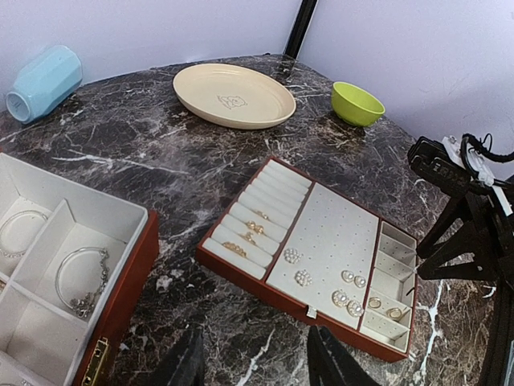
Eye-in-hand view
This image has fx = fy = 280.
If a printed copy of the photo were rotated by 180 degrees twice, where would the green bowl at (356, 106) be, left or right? Right.
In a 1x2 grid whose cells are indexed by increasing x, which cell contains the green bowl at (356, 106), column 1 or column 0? Column 1.
